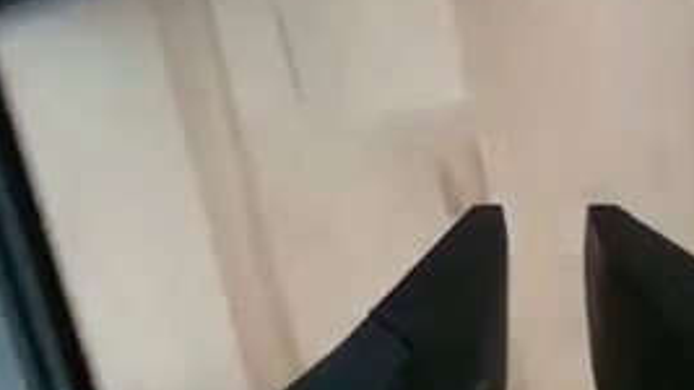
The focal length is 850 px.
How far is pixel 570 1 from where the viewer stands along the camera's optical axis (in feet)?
1.067

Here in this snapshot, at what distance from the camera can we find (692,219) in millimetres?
344

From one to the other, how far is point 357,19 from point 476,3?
4.9cm

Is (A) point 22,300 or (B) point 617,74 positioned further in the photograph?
(A) point 22,300

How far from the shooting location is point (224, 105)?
363mm

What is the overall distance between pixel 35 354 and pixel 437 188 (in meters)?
0.198

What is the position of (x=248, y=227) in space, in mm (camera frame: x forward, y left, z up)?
(377, 41, -13)

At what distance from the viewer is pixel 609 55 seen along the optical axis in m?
0.329

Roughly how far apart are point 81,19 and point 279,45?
8.3cm

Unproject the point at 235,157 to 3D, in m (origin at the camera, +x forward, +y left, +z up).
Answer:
(0.369, 0.046, 0.017)

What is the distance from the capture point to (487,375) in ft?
0.231

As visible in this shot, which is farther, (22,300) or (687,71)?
(22,300)

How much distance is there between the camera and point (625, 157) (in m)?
0.341

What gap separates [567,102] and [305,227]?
0.124 m

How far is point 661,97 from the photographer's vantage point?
1.085 feet

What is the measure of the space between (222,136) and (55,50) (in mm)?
77

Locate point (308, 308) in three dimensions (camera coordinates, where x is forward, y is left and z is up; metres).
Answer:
(0.384, 0.015, -0.048)

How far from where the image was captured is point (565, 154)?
0.344 meters

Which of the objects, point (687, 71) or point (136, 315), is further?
point (136, 315)

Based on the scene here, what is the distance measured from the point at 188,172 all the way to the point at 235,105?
3.7 cm

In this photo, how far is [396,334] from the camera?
0.236 ft
